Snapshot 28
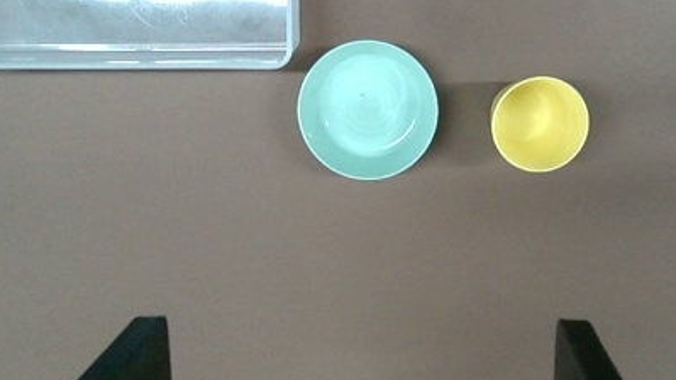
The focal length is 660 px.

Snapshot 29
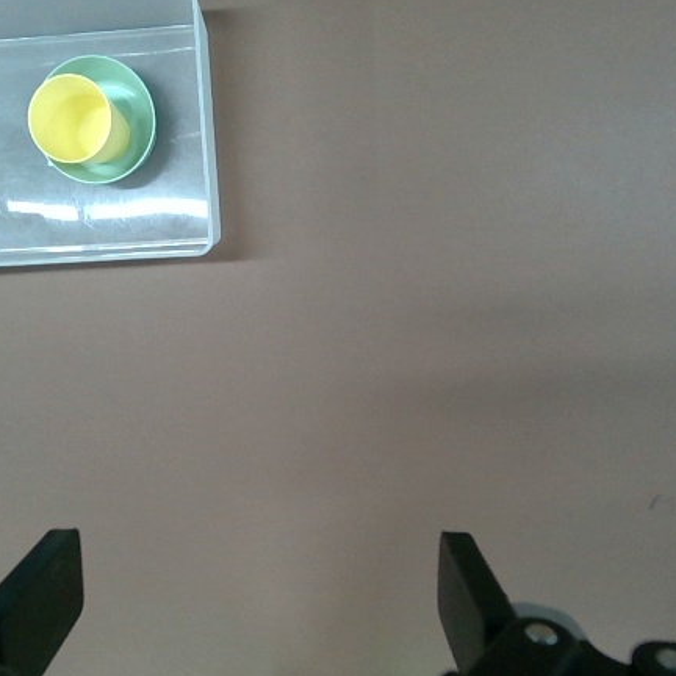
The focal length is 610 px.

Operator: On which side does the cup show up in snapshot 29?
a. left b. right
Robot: a. left
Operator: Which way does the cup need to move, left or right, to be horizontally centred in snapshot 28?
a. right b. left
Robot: b. left
